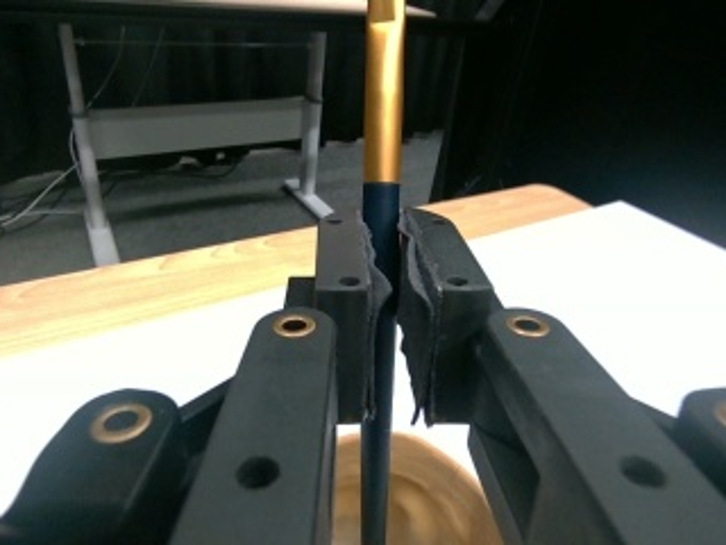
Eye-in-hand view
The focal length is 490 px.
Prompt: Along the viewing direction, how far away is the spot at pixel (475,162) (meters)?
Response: Approximately 1.425 m.

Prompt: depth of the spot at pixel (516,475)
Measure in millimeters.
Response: Approximately 73 mm.

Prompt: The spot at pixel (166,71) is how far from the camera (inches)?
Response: Approximately 65.2 in.

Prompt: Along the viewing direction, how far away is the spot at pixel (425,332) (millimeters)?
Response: Approximately 85 mm.

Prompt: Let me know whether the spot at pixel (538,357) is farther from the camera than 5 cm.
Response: Yes.

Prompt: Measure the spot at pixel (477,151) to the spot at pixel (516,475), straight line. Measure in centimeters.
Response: Approximately 142.2 cm.

